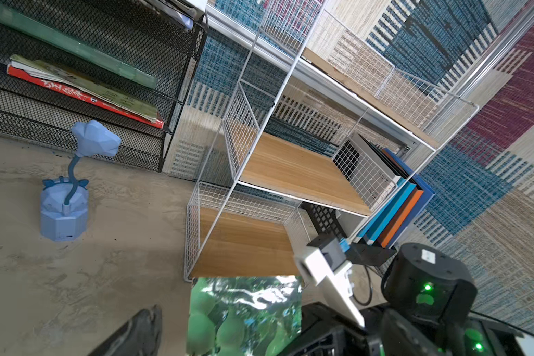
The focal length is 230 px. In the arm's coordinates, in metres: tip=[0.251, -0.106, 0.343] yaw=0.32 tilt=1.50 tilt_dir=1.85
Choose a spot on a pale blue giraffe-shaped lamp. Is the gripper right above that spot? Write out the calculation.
Pale blue giraffe-shaped lamp: at (64, 195)
Spot straight below the gripper: below the image
Gap right in the image ≈ -0.233 m
Gap up in the image ≈ 0.242 m
Image right, in the arm's axes = (cos(yaw), sin(yaw)) = (cos(0.32), sin(0.32)) = (0.949, 0.315)
Image up, in the arm's axes = (-sin(yaw), cos(yaw)) = (-0.315, 0.949)
Move = gap right × image right + gap up × image up = -0.233 × (0.949, 0.315) + 0.242 × (-0.315, 0.949) = (-0.297, 0.156) m
Goal = tip + move = (0.251, -0.106) + (-0.297, 0.156) = (-0.046, 0.050) m
Distance to move = √((-0.297)² + 0.156²) = 0.335 m
Lined up (within 0.02 m)? 0.335 ≥ 0.02, so no
